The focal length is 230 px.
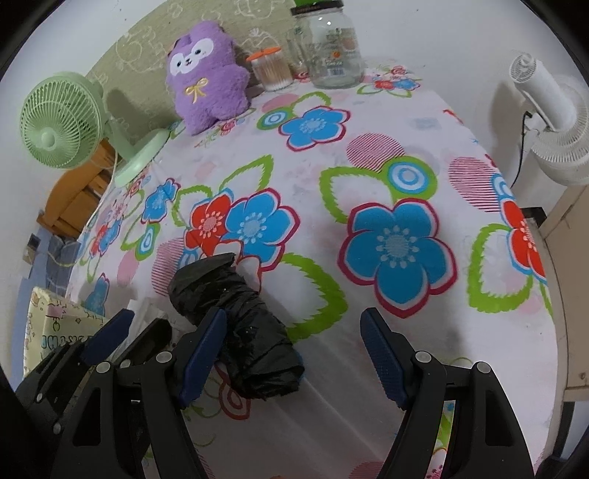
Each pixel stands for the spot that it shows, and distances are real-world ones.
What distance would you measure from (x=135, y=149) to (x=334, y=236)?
49.3 cm

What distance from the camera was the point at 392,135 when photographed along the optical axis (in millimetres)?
187

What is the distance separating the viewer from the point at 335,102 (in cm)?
24.2

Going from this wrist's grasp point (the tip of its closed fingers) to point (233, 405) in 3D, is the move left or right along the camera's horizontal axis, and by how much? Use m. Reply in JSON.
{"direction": "left", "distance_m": 0.040}

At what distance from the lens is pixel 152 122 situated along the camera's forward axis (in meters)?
0.420

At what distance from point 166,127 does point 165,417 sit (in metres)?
0.592

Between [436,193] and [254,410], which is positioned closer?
[254,410]

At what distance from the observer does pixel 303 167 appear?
200 millimetres

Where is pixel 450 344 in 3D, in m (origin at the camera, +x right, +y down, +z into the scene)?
(0.092, 0.054, 0.101)

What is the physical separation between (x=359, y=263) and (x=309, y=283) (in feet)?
0.116

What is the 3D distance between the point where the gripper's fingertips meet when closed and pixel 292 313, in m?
0.013

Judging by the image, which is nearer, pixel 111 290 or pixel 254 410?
pixel 254 410

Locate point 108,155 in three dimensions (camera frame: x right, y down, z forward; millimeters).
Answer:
(-513, -270, 431)

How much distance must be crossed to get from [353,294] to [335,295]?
1.1 cm

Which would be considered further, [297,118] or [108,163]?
[108,163]

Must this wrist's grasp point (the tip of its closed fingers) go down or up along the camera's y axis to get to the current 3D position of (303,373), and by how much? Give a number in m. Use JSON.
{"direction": "down", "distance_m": 0.035}

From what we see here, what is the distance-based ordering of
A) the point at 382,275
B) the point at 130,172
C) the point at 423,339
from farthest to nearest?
the point at 130,172, the point at 382,275, the point at 423,339

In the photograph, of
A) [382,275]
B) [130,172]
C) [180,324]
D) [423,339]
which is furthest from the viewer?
[130,172]

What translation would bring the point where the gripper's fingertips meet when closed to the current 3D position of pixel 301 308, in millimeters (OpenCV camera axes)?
(4, -1, 12)

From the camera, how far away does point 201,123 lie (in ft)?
1.014

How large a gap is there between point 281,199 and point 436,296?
14.0cm

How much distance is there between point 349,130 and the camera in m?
0.206

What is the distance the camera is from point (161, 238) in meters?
0.224

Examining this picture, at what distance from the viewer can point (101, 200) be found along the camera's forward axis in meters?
0.396

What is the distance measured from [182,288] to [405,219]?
161mm

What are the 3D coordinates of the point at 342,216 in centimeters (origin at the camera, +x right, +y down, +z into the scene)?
(3.7, -2.6, 16.3)

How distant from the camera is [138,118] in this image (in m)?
0.399
